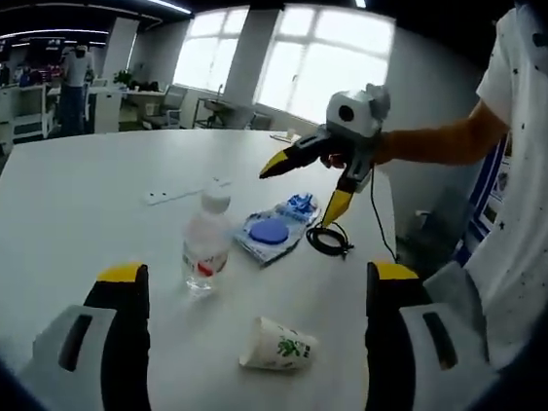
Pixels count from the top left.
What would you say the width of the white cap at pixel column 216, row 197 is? 3.0 cm
